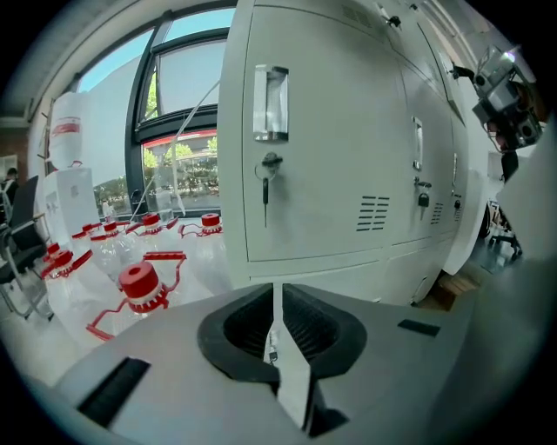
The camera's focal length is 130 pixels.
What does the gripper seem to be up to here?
It is facing a locker with a key in its lock, perhaps about to turn the key or open the door.
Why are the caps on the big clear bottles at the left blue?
They aren't blue; the caps on those bottles are red.
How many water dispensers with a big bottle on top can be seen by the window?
There is one water dispenser, at the left.
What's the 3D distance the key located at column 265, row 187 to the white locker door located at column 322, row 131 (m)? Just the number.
0.110
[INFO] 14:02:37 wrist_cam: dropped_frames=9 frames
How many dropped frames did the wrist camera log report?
9 frames
